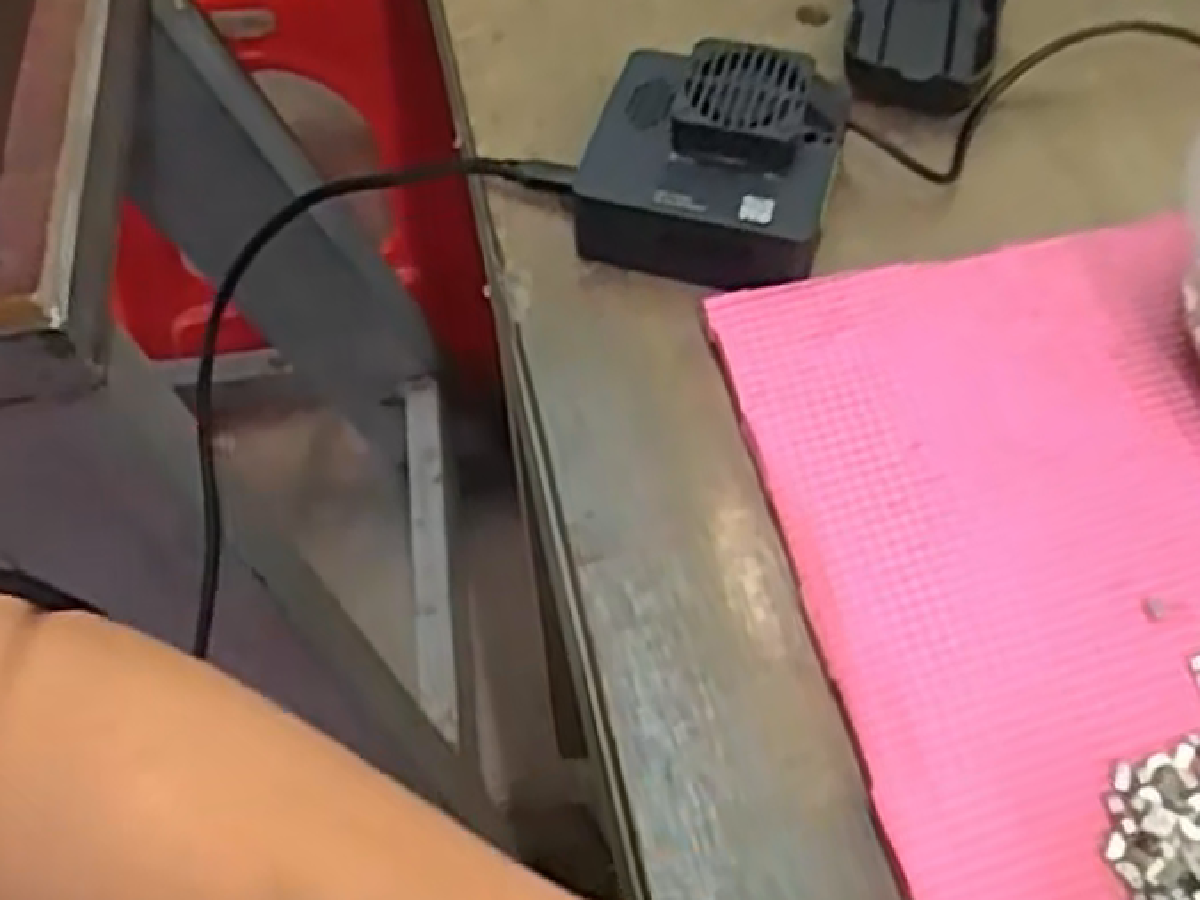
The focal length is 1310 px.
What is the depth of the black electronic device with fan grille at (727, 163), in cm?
42.6
